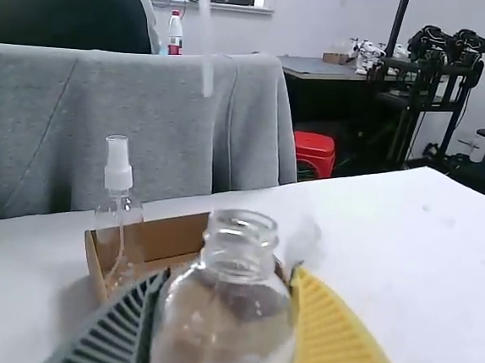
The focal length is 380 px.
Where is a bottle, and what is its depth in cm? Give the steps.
Location: (223, 345)
Edges: (157, 305), (291, 305)
Span in pixels = 291 - 157 = 134 px
Actual span: about 3.6 cm
Distance = focal length * actual span / span in pixels = 380 * 3.6 / 134 = 10.2 cm
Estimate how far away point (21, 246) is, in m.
0.400
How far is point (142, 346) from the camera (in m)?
0.091
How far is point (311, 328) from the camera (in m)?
0.091
